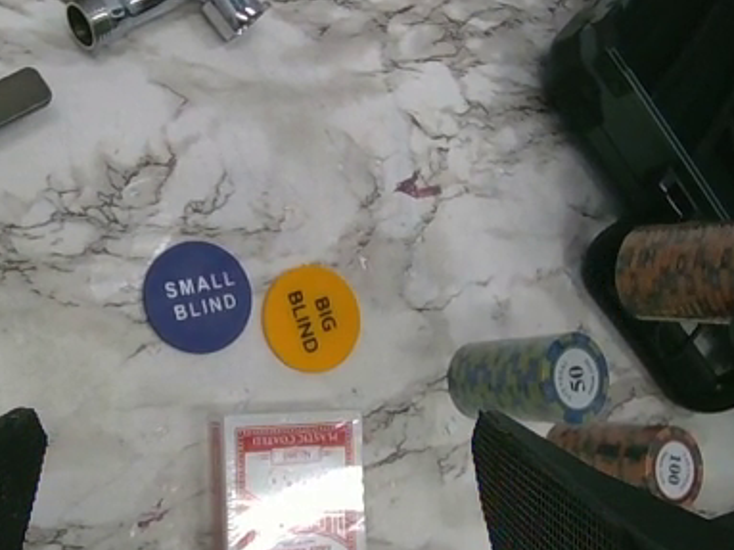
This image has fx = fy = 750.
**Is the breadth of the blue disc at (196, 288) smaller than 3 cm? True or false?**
False

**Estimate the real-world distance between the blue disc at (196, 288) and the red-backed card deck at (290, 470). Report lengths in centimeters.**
Approximately 8.6 cm

